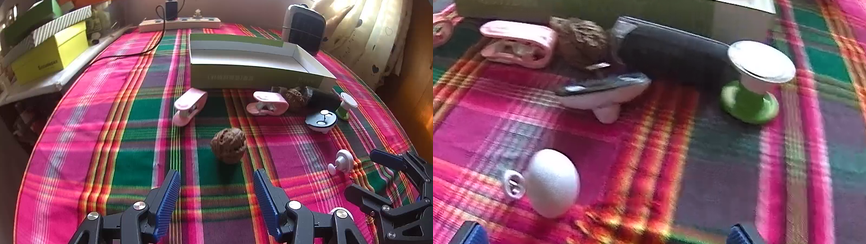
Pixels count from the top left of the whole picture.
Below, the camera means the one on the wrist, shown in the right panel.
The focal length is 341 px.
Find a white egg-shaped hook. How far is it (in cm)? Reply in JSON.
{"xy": [551, 182], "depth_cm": 12.1}
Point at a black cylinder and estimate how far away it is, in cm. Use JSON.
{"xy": [668, 54], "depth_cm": 17.8}
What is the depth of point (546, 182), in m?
0.12
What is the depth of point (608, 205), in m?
0.14
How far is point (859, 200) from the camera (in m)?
0.13
